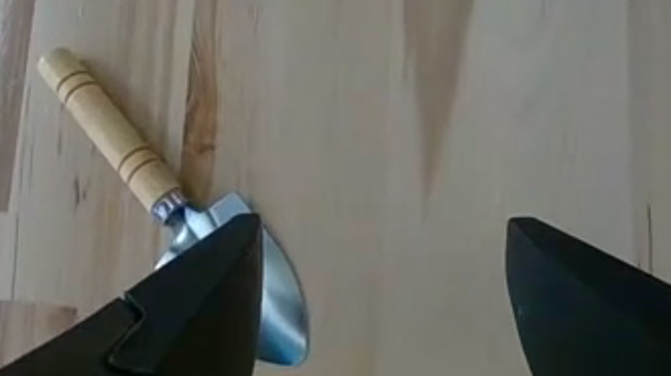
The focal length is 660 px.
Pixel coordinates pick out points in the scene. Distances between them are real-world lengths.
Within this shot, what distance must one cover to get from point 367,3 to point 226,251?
197mm

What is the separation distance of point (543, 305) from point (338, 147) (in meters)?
0.177

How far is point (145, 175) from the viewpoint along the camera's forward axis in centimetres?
27.1

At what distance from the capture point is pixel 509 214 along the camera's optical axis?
24.2cm

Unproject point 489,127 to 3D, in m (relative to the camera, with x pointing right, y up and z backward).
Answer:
(0.057, 0.023, -0.247)

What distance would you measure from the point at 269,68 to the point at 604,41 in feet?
0.431

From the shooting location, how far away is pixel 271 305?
10.32 inches

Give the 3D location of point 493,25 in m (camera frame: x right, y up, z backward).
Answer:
(0.060, 0.063, -0.250)

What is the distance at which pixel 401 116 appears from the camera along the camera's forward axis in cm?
25.7

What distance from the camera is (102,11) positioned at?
11.83 inches

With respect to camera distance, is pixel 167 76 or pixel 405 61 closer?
pixel 405 61

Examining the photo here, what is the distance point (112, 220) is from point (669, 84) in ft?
0.748

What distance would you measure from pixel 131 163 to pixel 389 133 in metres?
0.108

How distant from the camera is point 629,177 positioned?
0.763 feet

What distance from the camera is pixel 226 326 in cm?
8.3

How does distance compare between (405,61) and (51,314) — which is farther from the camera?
(51,314)

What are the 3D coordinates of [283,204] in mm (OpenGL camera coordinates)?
(-21, -6, -267)

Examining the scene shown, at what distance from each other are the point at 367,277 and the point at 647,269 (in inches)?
3.86

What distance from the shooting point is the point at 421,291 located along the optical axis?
0.814 ft

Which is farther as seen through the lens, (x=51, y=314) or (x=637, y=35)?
(x=51, y=314)

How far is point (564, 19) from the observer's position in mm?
243
